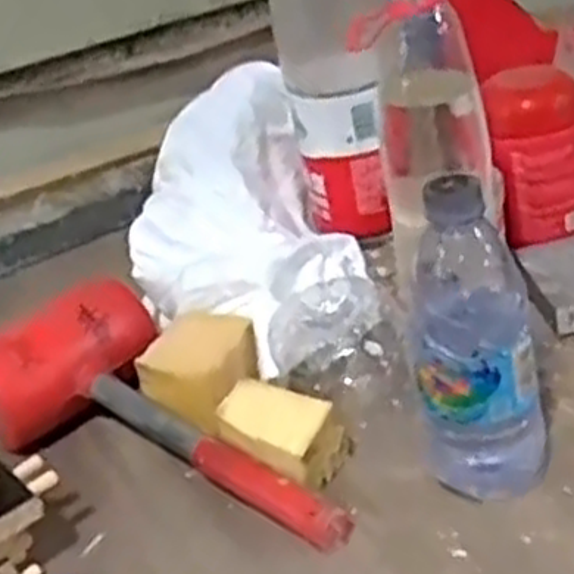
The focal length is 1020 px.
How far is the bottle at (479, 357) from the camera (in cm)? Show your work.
Endpoints: (446, 174), (492, 500)
Physical span ≈ 18.7 cm
Span in the image = √((492 - 446)² + (500 - 174)²) = 329 px
Distance from the camera = focal length · physical span / span in the image = 1020 · 18.7 / 329 = 58.0 cm
